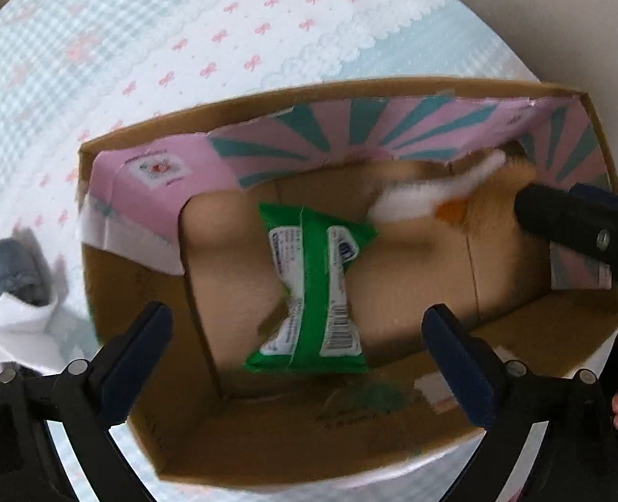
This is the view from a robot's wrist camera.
Q: Say which is nearer to the lens: pixel (162, 195) or pixel (394, 437).
A: Pixel (394, 437).
Q: Nearer to camera: pixel (299, 350), or pixel (83, 84)?
A: Pixel (299, 350).
Q: From where this photo was taken, how far away is pixel (244, 462)? Report lengths in cm. Round it.
A: ~12 cm.
